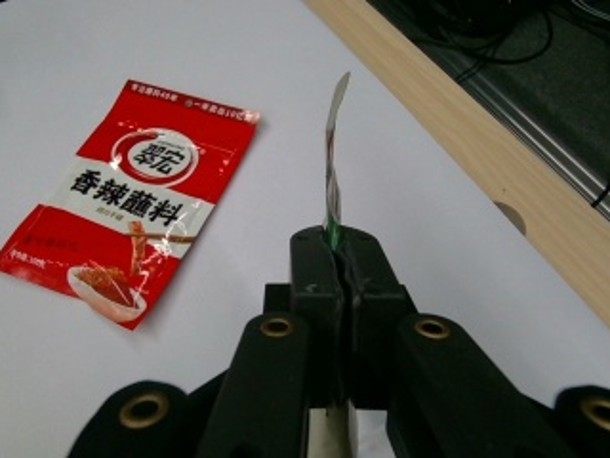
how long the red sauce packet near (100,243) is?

I'd guess 219 millimeters.

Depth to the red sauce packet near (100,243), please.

342 millimeters from the camera.

